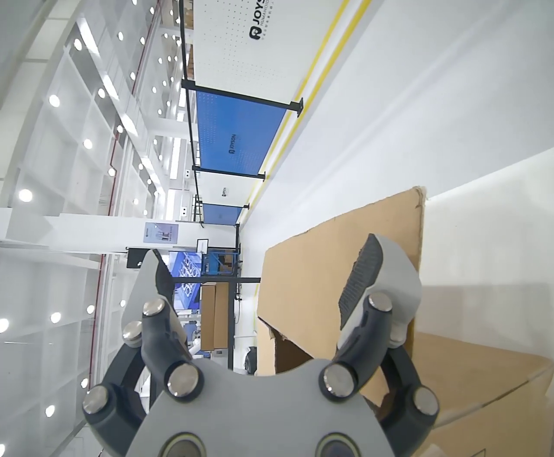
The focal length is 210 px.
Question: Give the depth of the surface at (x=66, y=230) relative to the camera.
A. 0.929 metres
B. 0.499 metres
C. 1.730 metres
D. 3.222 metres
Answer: D. 3.222 metres

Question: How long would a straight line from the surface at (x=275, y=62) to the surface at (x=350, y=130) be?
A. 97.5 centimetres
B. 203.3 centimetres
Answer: A. 97.5 centimetres

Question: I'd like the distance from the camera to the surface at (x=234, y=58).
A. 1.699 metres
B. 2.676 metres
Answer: A. 1.699 metres

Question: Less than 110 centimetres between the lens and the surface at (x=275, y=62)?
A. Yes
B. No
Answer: B. No

